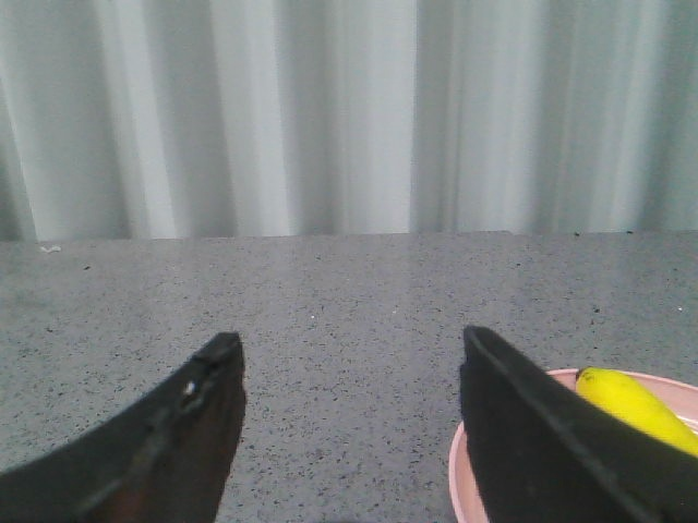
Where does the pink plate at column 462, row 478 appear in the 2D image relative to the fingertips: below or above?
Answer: below
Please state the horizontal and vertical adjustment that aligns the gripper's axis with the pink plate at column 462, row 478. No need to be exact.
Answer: 6 cm to the right, 14 cm down
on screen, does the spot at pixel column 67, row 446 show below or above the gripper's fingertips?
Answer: below
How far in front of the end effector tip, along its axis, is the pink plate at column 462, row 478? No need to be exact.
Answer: ~12 cm
